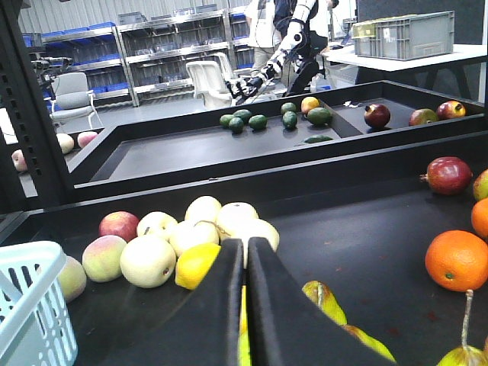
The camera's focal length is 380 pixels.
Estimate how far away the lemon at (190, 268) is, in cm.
56.6
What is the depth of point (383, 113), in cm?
119.4
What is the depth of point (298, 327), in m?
0.071
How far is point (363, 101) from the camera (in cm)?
162.2
